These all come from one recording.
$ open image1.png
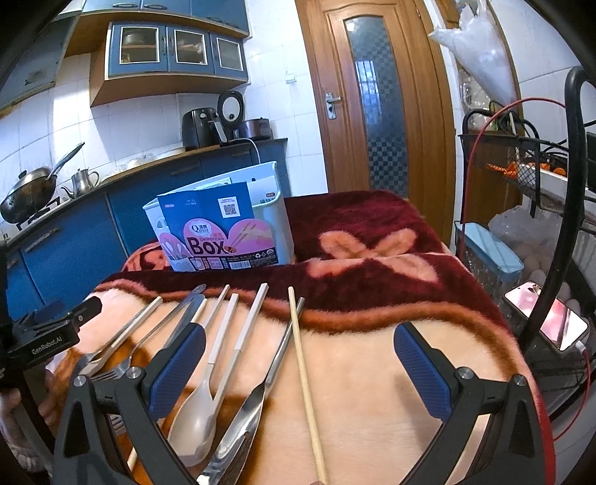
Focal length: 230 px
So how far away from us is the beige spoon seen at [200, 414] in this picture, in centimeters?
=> 10.6 cm from the camera.
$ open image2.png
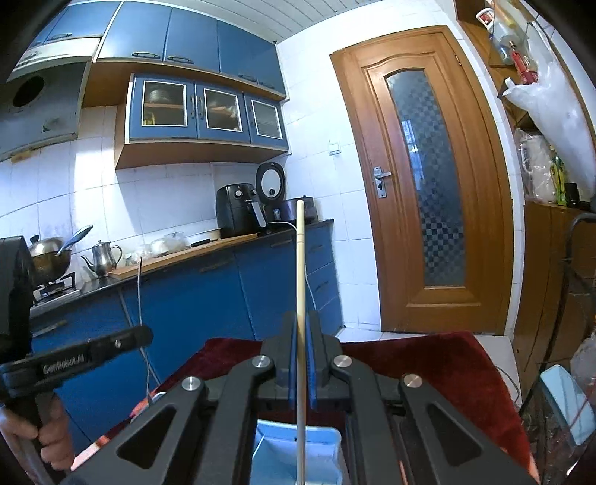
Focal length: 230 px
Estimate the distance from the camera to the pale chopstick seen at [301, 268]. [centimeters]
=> Depth: 13.0 cm.
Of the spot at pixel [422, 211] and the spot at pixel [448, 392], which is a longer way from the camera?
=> The spot at pixel [422, 211] is further away.
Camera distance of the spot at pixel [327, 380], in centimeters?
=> About 7.4 cm from the camera.
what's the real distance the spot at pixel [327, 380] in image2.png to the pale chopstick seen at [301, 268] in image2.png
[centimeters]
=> They're about 6.8 cm apart.
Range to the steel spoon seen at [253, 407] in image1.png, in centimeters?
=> It's about 11.5 cm away.
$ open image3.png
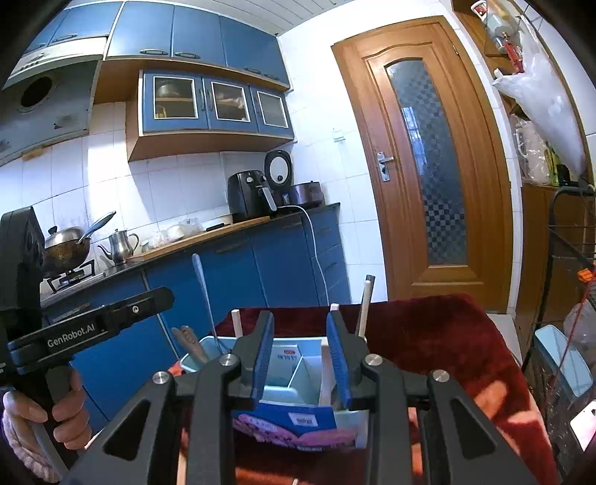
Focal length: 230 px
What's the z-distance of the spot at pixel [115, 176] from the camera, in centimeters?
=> 84.7 cm from the camera.
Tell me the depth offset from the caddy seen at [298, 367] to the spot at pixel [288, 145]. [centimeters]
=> 137.2 cm.
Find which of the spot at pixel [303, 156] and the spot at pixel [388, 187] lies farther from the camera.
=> That would be the spot at pixel [303, 156].
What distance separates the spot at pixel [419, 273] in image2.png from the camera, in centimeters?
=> Maybe 118.9 cm.
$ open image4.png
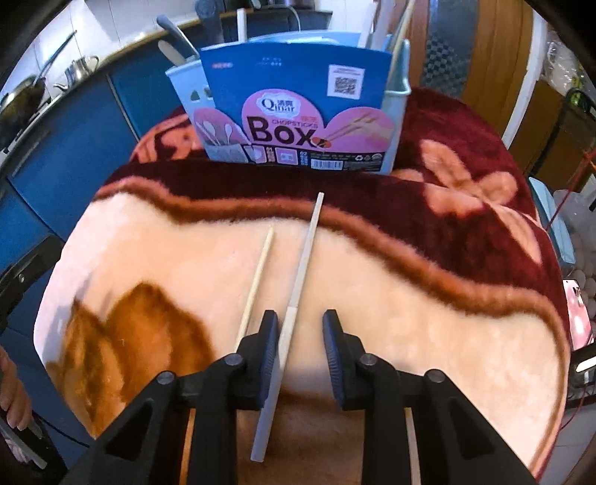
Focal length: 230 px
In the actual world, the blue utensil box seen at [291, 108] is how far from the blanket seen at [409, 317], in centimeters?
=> Just about 15.0 cm.
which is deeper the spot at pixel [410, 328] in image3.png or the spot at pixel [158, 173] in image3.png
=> Farther: the spot at pixel [158, 173] in image3.png
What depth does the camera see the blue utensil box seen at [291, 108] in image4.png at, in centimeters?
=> Its depth is about 12.8 cm.
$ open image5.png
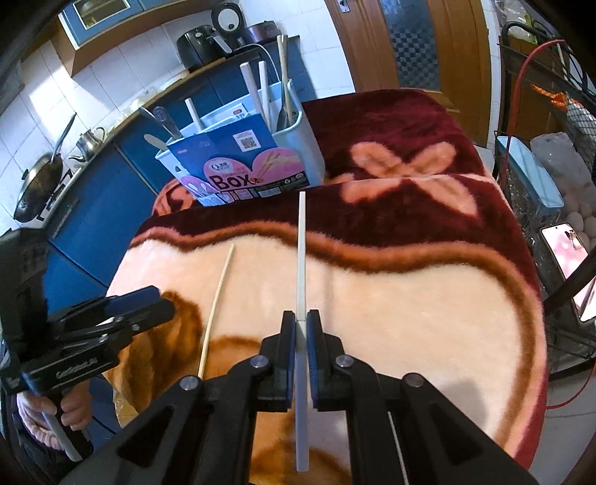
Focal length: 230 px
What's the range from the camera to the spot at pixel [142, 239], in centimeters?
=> The camera is 34.1 cm from the spot at pixel [142, 239].
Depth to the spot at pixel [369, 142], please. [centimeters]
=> About 26.2 cm from the camera.
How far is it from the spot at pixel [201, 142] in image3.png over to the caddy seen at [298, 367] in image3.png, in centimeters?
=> Somewhere around 129.5 cm.
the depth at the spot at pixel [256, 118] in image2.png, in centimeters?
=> About 123.6 cm from the camera.
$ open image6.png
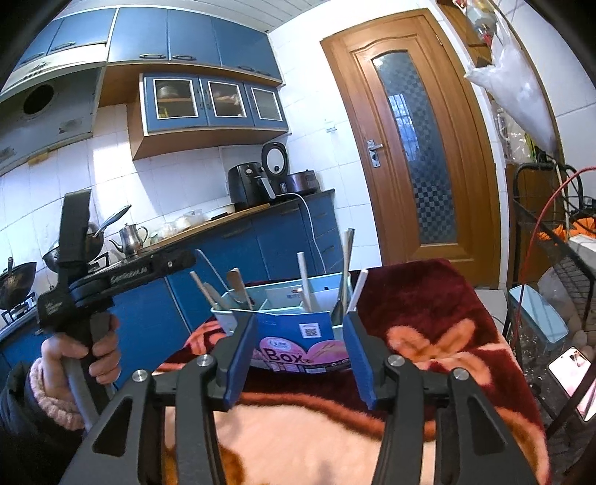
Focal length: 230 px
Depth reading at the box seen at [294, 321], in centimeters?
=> About 23.8 cm from the camera.
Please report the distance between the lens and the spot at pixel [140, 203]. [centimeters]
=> Looks like 102.3 cm.
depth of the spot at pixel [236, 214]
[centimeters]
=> Looks like 95.2 cm.
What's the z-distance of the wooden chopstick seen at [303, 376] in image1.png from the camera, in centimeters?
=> It's about 13.4 cm away.
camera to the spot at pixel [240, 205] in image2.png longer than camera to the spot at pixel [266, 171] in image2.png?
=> No.
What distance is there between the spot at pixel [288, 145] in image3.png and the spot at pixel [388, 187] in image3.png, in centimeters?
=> Roughly 81.7 cm.
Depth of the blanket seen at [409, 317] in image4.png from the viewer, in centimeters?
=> Maybe 11.7 cm.
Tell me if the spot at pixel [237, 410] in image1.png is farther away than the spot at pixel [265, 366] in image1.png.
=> No.
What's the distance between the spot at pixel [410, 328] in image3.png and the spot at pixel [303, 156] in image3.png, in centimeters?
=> ~147.6 cm
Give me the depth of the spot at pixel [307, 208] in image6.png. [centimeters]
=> The depth is 133.3 cm.
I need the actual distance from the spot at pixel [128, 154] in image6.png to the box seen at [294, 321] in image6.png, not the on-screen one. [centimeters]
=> 136.5 cm or so.
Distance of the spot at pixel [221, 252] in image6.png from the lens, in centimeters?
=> Close to 89.8 cm.
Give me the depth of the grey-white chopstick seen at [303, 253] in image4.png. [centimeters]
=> Its depth is about 14.0 cm.
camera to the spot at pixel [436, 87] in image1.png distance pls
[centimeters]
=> Looks like 86.4 cm.
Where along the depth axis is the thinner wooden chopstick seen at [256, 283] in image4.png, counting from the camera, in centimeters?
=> Its depth is about 13.4 cm.
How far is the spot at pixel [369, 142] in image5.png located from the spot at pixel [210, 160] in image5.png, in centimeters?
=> Somewhere around 19.8 cm.
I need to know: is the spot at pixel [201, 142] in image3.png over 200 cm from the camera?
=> No.
